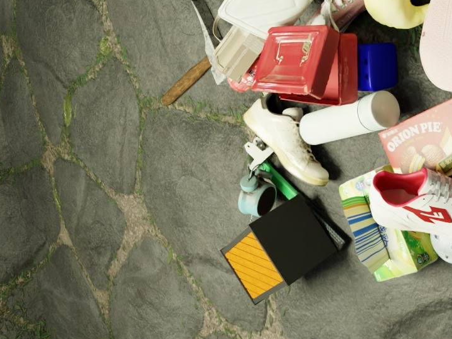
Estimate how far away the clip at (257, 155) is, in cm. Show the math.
Opposite edges: (249, 168), (271, 148)
Physical span across the line of sight: about 6.7 cm
Apparent span = sqrt((271 - 249)^2 + (168 - 148)^2) = 30 px
Focal length: about 580 px
Distance from the camera = focal length * physical span / apparent span = 580 * 6.7 / 30 = 129.5 cm
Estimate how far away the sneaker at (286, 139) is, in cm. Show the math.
Opposite edges: (255, 100), (328, 182)
Physical span across the line of sight: about 22.7 cm
Apparent span = sqrt((328 - 255)^2 + (182 - 100)^2) = 110 px
Distance from the camera = focal length * physical span / apparent span = 580 * 22.7 / 110 = 119.7 cm
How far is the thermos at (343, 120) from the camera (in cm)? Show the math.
Opposite edges: (299, 133), (399, 105)
Physical span across the line of sight: about 19.0 cm
Apparent span = sqrt((399 - 299)^2 + (133 - 105)^2) = 104 px
Distance from the camera = focal length * physical span / apparent span = 580 * 19.0 / 104 = 106.0 cm
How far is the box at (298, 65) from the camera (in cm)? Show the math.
Opposite edges: (256, 66), (357, 66)
Physical span across the line of sight: about 17.6 cm
Apparent span = 357 - 256 = 101 px
Distance from the camera = focal length * physical span / apparent span = 580 * 17.6 / 101 = 101.1 cm
